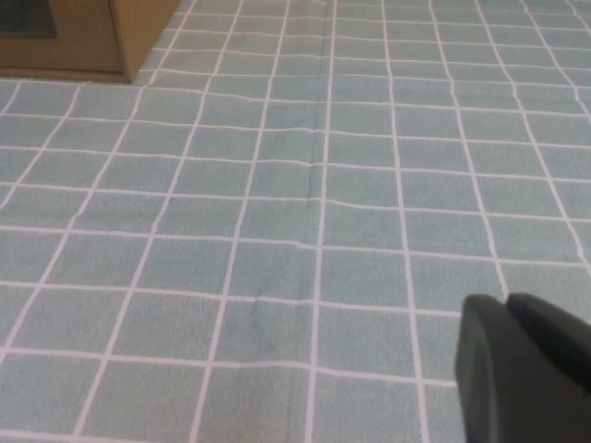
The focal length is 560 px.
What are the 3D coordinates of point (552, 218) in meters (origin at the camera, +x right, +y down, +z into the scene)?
(0.150, -0.005, 0.320)

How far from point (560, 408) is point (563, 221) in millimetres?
281

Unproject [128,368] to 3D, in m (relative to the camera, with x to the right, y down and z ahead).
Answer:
(-0.070, 0.062, 0.247)

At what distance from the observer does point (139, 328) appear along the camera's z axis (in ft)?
0.86

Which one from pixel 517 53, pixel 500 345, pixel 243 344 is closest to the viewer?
pixel 500 345

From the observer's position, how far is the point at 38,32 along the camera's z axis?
16.23 inches

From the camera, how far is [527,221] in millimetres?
318

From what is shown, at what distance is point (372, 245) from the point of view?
304mm

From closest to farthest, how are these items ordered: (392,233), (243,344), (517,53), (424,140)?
(243,344), (392,233), (424,140), (517,53)

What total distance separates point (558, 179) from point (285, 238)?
0.576ft

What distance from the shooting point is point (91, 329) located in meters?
0.26

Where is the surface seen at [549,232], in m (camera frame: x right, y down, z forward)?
(0.145, 0.002, 0.311)

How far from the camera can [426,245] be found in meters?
0.30

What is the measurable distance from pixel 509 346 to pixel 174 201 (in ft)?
0.88

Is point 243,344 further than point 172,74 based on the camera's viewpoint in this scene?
No

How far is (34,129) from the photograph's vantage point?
39.1 cm

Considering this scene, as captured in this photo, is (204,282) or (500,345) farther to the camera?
(204,282)

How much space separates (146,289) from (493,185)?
0.699 ft

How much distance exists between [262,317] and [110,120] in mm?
210

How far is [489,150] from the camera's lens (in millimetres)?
370

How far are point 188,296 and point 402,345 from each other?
0.10m

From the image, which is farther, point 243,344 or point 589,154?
point 589,154

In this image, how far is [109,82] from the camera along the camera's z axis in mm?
435
